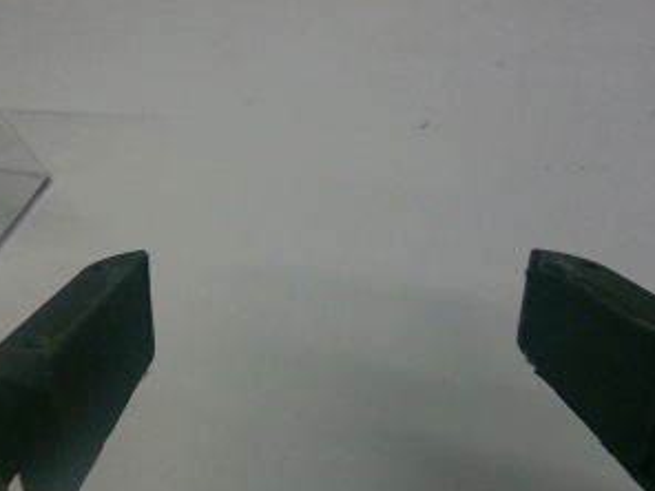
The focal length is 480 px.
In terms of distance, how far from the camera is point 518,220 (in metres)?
0.172

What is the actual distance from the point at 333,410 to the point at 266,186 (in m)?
0.098

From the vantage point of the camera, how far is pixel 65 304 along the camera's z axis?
71mm

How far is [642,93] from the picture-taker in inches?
7.86

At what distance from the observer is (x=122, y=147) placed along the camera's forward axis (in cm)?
23.3

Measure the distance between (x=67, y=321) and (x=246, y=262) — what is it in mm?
113

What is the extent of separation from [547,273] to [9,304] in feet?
0.631

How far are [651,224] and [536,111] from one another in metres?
0.065

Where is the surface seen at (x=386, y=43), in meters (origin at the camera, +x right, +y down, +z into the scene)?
(0.029, -0.104, 0.249)

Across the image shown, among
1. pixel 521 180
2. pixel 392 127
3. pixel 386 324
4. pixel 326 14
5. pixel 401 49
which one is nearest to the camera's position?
pixel 386 324

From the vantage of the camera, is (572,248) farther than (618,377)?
Yes

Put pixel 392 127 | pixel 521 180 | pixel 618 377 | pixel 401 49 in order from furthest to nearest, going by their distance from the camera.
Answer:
pixel 401 49 > pixel 392 127 > pixel 521 180 > pixel 618 377

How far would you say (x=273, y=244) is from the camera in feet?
0.597

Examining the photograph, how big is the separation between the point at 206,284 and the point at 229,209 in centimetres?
3.6

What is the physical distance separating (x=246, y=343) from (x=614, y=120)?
16.3 cm

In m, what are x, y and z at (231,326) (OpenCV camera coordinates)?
(-0.033, 0.028, 0.163)

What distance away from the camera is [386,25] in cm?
25.9

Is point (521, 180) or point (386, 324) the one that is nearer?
point (386, 324)

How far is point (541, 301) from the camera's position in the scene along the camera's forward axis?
3.67 inches

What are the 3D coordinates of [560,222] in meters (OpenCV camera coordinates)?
(0.079, -0.008, 0.170)

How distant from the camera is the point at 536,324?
0.096 metres

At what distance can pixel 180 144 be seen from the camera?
226mm

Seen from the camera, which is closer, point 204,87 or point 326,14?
point 204,87
